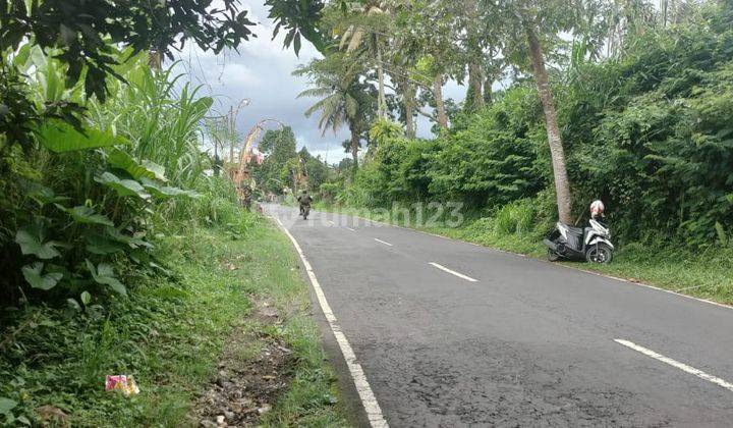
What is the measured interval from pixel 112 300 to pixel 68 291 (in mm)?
431

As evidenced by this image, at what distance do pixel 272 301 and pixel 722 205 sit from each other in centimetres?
899

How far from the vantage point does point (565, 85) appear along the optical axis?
15.5 meters

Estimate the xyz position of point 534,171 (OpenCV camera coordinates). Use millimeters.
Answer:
(5680, -1424, 18672)

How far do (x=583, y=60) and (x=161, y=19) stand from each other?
13930 millimetres

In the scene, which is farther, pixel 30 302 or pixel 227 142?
pixel 227 142

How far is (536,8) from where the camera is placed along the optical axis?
42.0 ft

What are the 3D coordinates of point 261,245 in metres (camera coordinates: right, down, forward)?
(-2.57, 0.76, 13.51)

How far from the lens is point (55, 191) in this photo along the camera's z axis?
4934 mm

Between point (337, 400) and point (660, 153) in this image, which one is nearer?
point (337, 400)

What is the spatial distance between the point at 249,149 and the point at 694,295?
12.5m

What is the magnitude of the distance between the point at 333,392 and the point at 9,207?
116 inches

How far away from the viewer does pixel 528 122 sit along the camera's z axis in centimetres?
1670

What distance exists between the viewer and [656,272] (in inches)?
431

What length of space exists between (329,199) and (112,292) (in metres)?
51.6

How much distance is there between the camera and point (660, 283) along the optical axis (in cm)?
1032

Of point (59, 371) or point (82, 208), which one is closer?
point (59, 371)

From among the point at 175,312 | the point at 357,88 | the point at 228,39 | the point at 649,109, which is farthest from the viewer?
the point at 357,88

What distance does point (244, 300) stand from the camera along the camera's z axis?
7.53 meters

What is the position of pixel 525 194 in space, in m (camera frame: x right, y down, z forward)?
(5.75, -0.72, 19.98)

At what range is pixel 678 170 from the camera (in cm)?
1152

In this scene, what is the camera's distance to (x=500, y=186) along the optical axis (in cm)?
1991

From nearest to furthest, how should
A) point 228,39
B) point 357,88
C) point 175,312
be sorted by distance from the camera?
point 228,39
point 175,312
point 357,88
